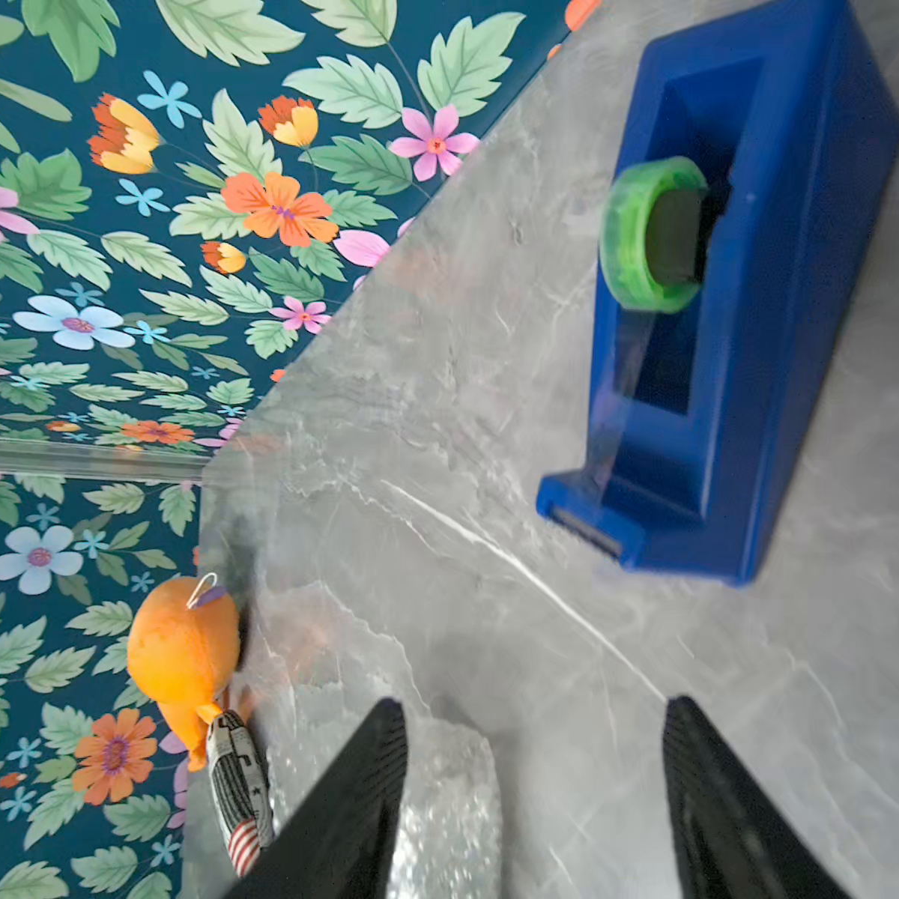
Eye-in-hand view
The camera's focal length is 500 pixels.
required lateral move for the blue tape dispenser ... right
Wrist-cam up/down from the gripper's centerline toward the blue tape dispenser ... up
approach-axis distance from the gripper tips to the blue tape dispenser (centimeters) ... 7.0
